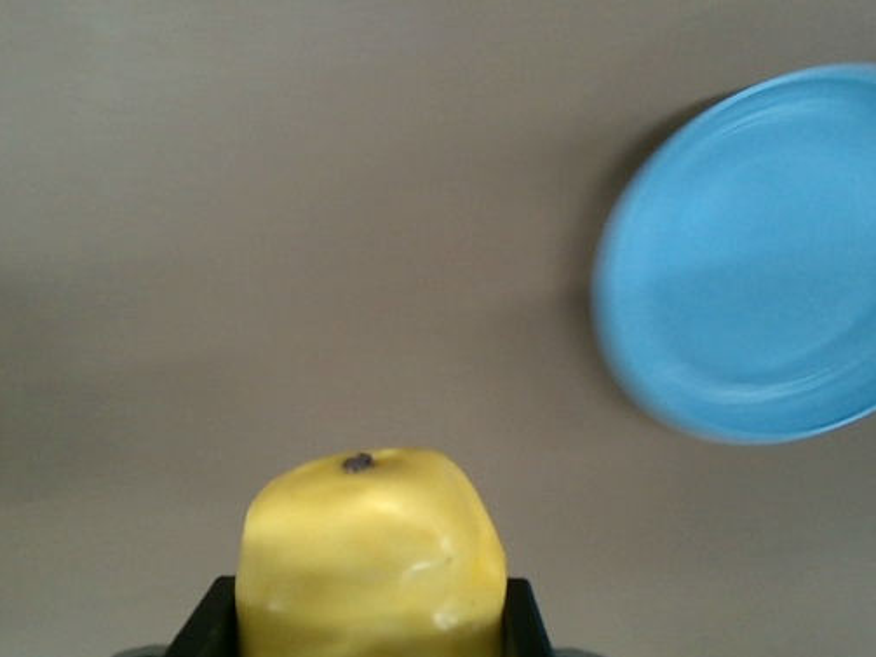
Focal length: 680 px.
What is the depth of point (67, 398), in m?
0.421
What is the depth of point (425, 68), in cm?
33.6
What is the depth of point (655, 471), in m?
0.428
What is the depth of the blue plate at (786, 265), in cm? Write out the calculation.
Real span ≈ 19.8 cm
Edges: (782, 77), (782, 440)
Span in the image = 440 - 77 = 363 px
Distance from the camera = focal length * real span / span in the image = 680 * 19.8 / 363 = 37.1 cm
